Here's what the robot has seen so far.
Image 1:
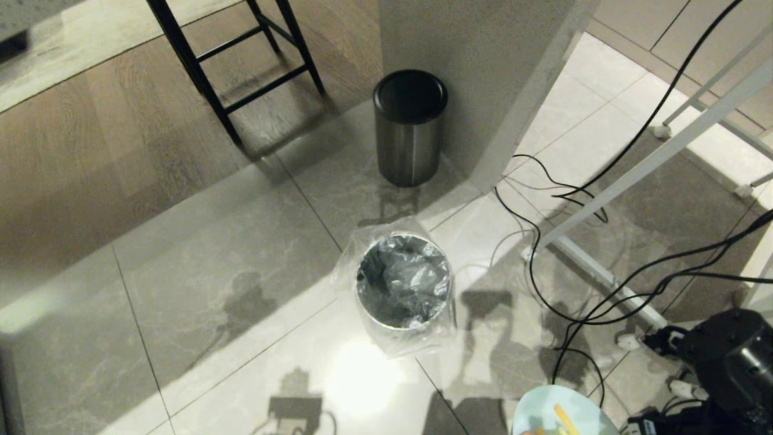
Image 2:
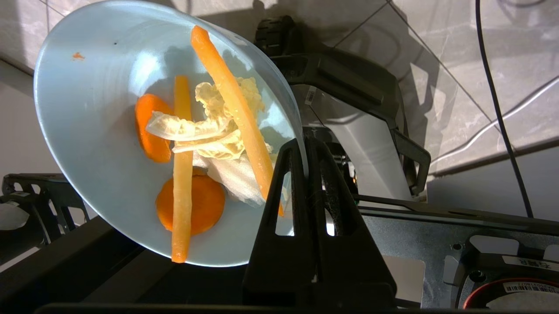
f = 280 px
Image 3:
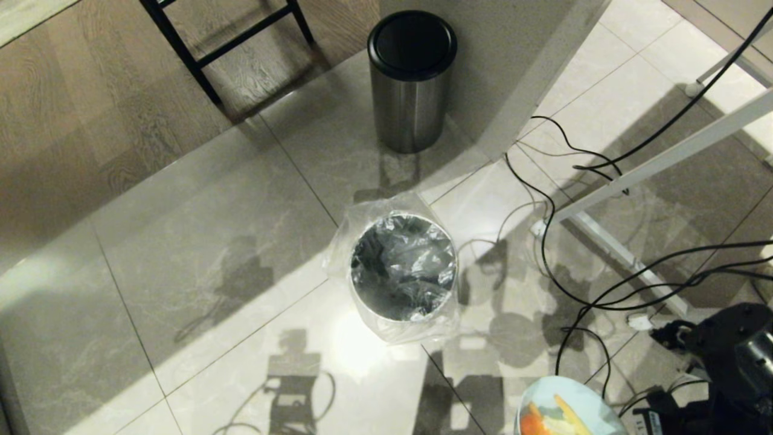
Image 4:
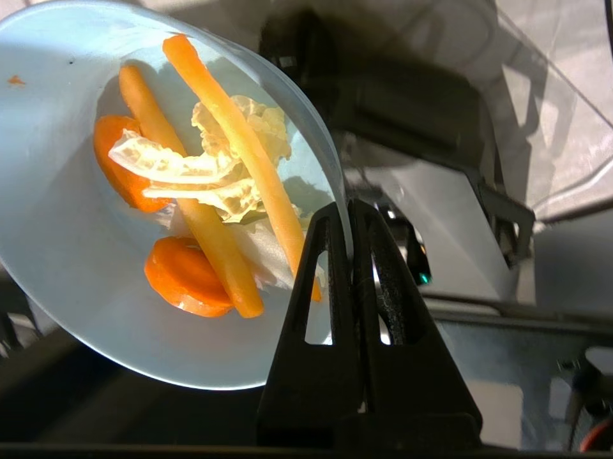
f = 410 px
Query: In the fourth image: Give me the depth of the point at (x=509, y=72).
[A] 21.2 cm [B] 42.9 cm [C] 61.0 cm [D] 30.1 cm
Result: C
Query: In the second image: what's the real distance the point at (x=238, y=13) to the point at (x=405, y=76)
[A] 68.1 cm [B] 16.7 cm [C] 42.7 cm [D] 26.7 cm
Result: C
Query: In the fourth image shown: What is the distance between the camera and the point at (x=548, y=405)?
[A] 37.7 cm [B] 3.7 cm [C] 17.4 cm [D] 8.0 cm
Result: A
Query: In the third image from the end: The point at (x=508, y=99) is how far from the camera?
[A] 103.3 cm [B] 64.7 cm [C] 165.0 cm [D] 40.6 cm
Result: B
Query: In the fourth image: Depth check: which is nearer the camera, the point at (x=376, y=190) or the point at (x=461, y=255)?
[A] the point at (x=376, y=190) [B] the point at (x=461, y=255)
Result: A
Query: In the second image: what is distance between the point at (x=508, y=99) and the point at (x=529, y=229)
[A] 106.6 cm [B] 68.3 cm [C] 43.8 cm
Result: C
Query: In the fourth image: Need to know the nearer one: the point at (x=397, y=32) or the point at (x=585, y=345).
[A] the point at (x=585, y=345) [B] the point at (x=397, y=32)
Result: A
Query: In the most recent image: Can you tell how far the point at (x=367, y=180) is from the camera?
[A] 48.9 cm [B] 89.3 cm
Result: A
